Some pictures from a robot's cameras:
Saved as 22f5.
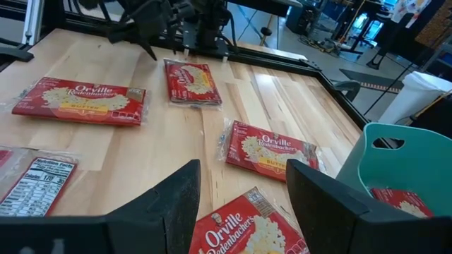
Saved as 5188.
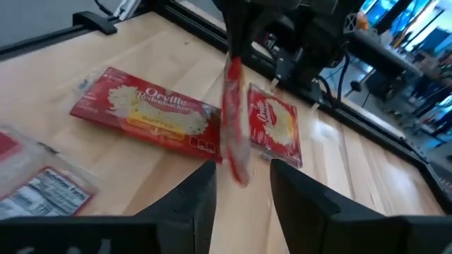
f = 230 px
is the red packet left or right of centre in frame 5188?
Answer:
Left
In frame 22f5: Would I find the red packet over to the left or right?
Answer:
Right
